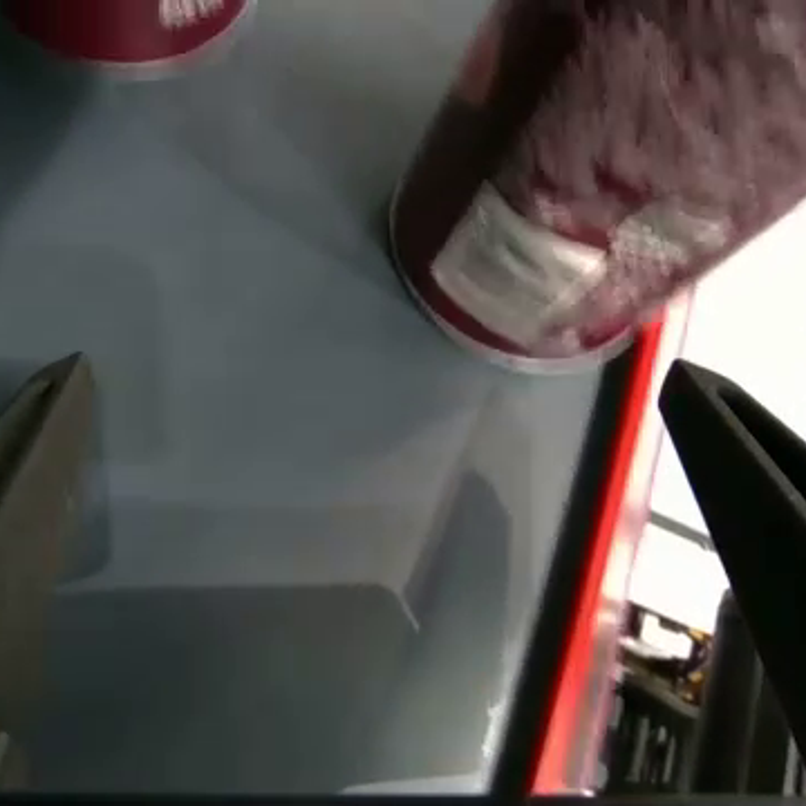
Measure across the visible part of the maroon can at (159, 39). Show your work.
True size ≈ 4.6 cm
Opposite edges: (34, 39), (231, 39)
Apparent size = 231 − 34 = 197 px
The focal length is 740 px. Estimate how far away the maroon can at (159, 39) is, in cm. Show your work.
Distance from the camera = focal length × true size / apparent size = 740 × 4.6 / 197 = 17.3 cm
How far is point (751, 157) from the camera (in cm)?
10.2
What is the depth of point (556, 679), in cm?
15.2
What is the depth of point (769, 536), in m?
0.097
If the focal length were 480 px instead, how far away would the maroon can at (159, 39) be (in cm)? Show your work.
Distance from the camera = focal length × true size / apparent size = 480 × 4.6 / 197 = 11.2 cm
